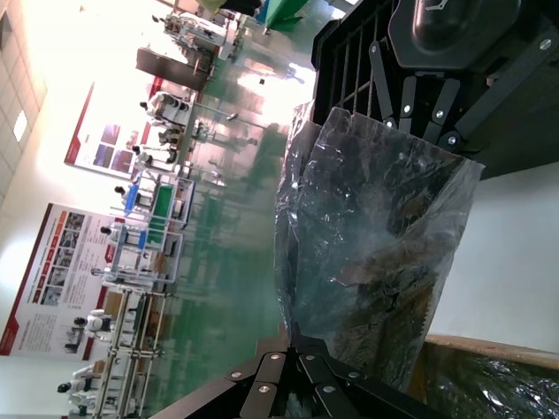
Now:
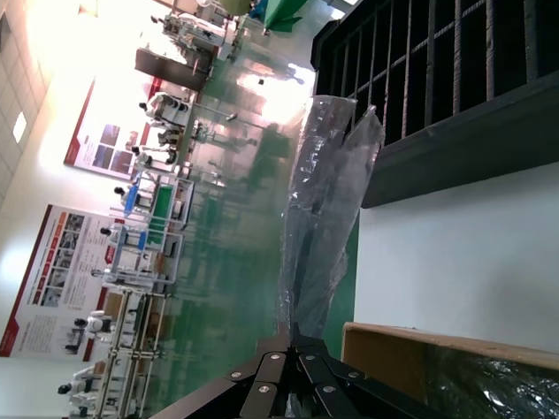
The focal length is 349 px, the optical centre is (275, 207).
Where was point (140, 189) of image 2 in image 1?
[140, 188]
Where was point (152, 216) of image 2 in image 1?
[152, 215]
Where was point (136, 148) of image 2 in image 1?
[137, 148]
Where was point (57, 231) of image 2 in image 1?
[57, 230]
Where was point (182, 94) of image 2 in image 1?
[183, 93]
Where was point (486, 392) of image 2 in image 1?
[485, 391]
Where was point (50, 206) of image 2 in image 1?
[51, 205]
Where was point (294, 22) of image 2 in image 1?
[295, 22]
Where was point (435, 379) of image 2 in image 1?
[434, 379]
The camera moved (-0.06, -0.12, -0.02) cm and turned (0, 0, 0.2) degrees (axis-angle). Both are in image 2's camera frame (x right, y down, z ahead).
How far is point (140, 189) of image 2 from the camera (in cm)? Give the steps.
Match in image 1: (140, 188)
Lens distortion: small
Without the rotation = (140, 188) rotated by (0, 0, -0.2) degrees = (140, 188)
Parallax in y = 188 - 189 = -1 px, too small to triangulate
Estimated depth ~ 615.3 cm
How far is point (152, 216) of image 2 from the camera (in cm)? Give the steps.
Match in image 1: (152, 215)
Lens distortion: small
Without the rotation = (152, 215) rotated by (0, 0, -0.2) degrees = (152, 215)
Parallax in y = 215 - 216 = -1 px, too small to triangulate
Estimated depth ~ 604.3 cm
